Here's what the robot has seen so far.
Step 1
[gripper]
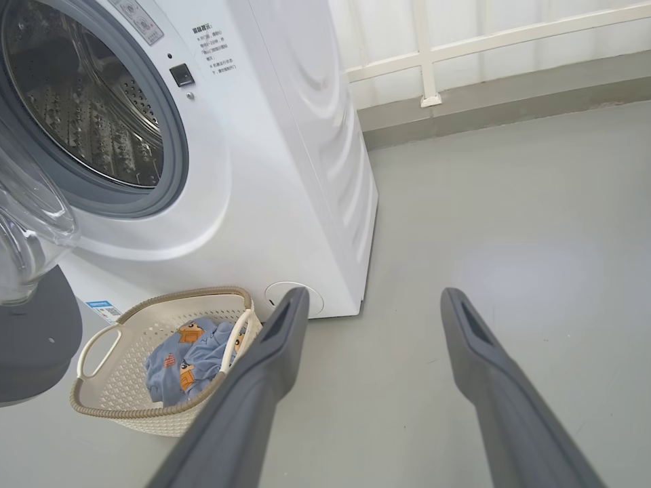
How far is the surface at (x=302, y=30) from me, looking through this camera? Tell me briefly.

Around 46.2 centimetres.

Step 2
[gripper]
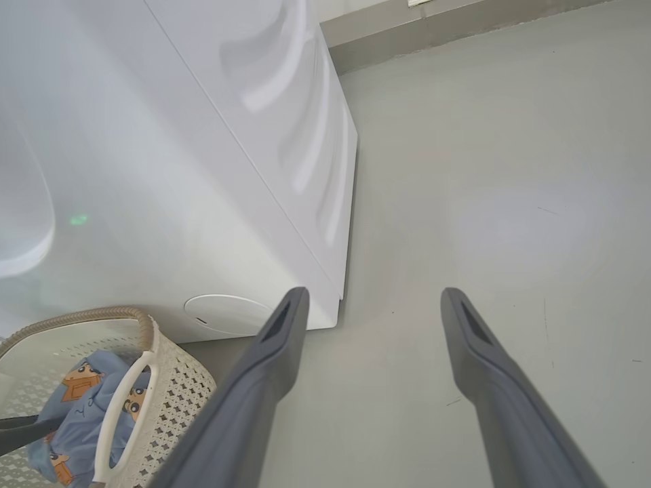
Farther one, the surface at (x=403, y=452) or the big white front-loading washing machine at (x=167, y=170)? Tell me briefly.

The surface at (x=403, y=452), by depth.

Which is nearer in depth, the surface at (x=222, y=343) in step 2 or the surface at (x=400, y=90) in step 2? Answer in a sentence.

Pretty sure it's the surface at (x=222, y=343) in step 2.

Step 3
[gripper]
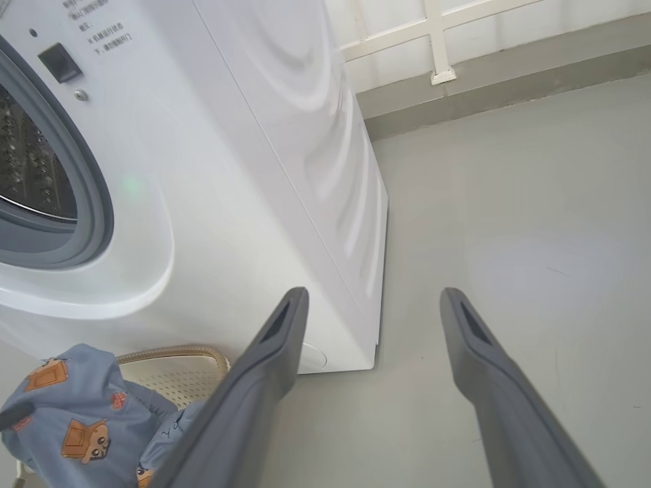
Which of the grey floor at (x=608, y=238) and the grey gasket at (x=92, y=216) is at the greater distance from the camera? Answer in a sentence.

The grey floor is farther.

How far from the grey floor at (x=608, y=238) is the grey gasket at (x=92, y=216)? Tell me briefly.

64.7 centimetres or so.

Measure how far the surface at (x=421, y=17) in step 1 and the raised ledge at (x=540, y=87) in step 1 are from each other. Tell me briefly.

Estimated: 41.8 centimetres.

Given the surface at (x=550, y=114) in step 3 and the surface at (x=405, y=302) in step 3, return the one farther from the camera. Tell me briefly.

The surface at (x=550, y=114) in step 3.

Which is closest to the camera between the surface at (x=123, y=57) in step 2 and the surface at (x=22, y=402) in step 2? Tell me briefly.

Should be the surface at (x=123, y=57) in step 2.

